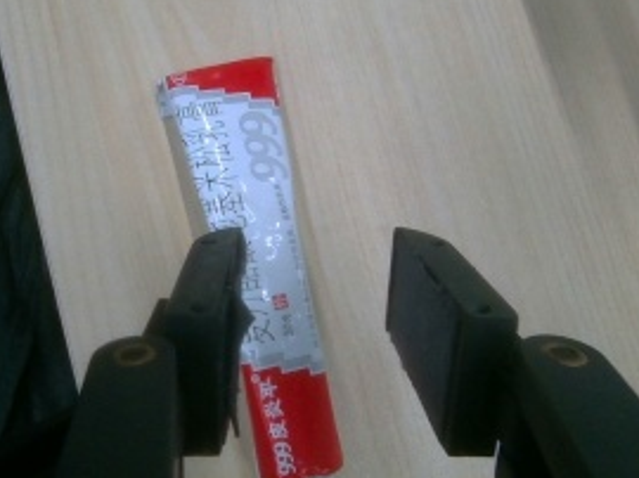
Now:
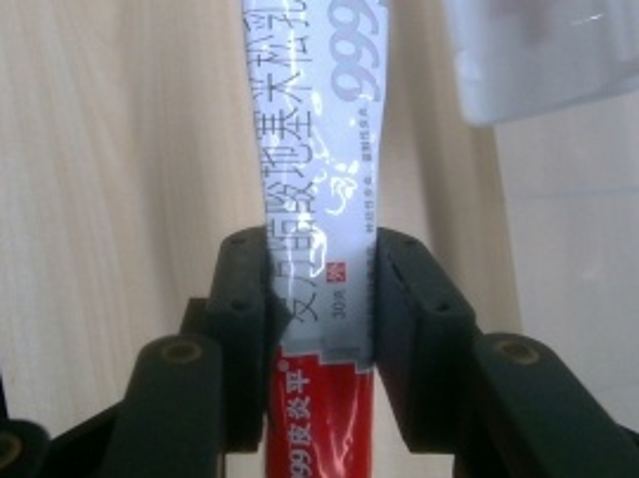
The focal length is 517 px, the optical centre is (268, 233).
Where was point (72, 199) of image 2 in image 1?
[176, 205]
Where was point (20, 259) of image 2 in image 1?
[111, 295]
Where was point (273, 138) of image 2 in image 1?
moved
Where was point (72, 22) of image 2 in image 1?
out of view
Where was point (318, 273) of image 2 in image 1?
moved
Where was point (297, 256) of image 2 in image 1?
moved
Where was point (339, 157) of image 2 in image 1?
moved
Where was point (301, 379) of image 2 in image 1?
moved
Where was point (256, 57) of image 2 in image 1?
moved
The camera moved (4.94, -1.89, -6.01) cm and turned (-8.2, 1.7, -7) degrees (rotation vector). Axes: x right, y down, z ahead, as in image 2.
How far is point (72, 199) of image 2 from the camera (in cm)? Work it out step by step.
In image 1: (176, 205)
Lens distortion: small
Without the rotation = (176, 205) rotated by (8.2, -1.7, 7) degrees = (167, 117)
Shift in x = 167 - 72 = 95 px
Pixels from centre = 167 - 268 = -101 px
Depth = (focal length × move right - pixels from centre × move ahead) / shift = (517 × 4.94 - (-101) × (-6.01)) / 95 = (2553.98 - 607.01) / 95 = 1946.97 / 95 = 20.5 cm
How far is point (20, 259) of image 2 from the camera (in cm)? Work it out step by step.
In image 1: (111, 295)
Lens distortion: small
Without the rotation = (111, 295) rotated by (8.2, -1.7, 7) degrees = (93, 201)
Shift in x = 93 - 20 = 73 px
Pixels from centre = 93 - 268 = -175 px
Depth = (focal length × move right - pixels from centre × move ahead) / shift = (517 × 4.94 - (-175) × (-6.01)) / 73 = (2553.98 - 1051.75) / 73 = 1502.23 / 73 = 20.6 cm
